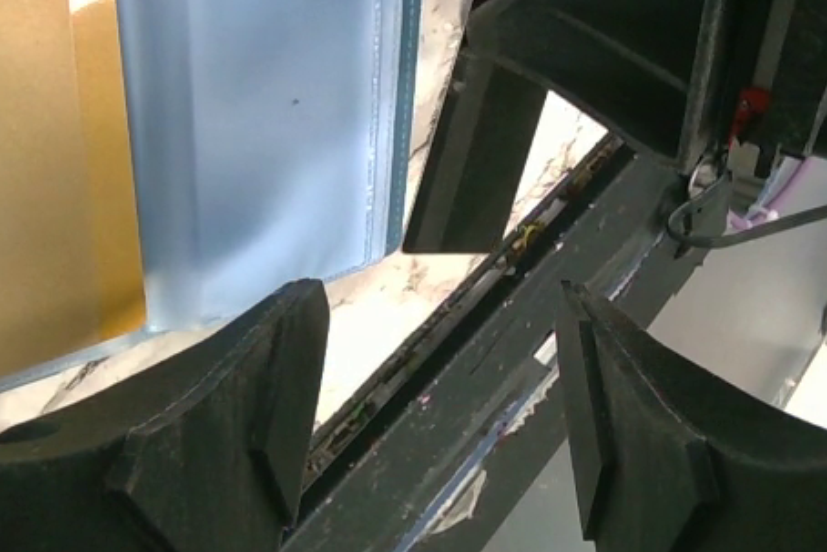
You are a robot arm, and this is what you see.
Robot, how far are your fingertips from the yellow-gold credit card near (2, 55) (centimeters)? 9.0
